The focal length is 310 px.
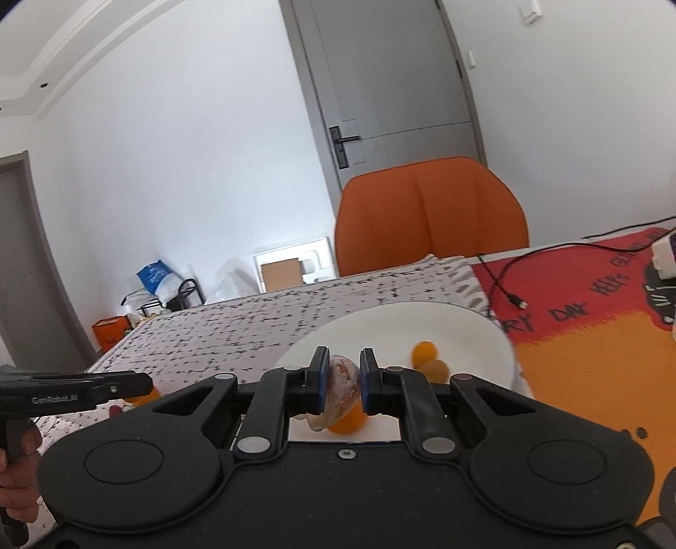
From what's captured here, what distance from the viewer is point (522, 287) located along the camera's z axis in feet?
1.200

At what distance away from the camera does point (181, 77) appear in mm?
1424

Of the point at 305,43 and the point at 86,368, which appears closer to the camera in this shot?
the point at 305,43

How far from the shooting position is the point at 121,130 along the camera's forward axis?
1543mm

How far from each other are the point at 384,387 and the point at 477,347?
0.589ft

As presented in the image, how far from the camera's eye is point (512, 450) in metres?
0.050

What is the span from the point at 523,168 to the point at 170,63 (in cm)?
204.4

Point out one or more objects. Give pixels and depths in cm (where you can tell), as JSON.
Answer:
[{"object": "white plate", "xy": [393, 325], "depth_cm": 31.3}, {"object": "peeled pomelo segment", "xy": [338, 391]}, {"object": "small dark red fruit", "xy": [115, 409]}, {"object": "black cable", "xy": [516, 300]}]

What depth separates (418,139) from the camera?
1.493 metres

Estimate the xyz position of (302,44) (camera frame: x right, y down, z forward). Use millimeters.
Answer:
(-240, -1253, 1330)

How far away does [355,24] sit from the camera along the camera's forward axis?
127.4 cm

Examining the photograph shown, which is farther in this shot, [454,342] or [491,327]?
[454,342]

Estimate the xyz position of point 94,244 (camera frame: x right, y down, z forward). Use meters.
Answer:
(-1.967, -0.268, 1.859)

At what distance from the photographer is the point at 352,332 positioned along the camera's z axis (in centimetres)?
31.7

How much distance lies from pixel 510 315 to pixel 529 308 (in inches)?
1.04

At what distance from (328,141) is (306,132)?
0.422 feet

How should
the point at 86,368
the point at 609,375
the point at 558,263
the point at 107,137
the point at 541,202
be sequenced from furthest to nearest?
the point at 86,368
the point at 107,137
the point at 541,202
the point at 558,263
the point at 609,375

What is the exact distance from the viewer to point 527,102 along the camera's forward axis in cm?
86.6
